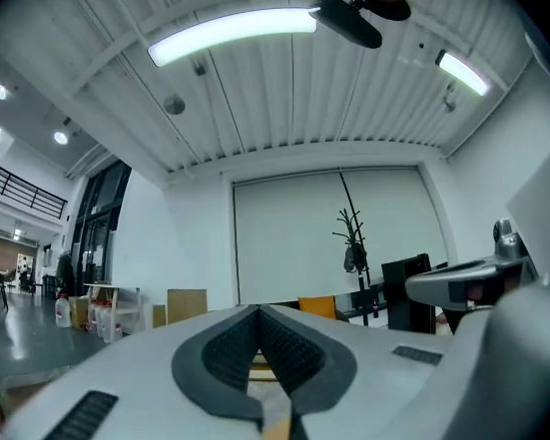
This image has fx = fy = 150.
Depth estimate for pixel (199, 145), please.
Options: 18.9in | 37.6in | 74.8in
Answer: 74.8in
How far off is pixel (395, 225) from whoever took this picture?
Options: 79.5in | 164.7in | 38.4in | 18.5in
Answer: 79.5in
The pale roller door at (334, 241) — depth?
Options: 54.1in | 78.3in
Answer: 78.3in
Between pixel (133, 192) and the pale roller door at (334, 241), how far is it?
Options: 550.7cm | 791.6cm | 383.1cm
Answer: 383.1cm
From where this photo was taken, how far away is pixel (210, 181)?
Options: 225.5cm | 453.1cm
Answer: 225.5cm
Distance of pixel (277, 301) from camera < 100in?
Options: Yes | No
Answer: Yes
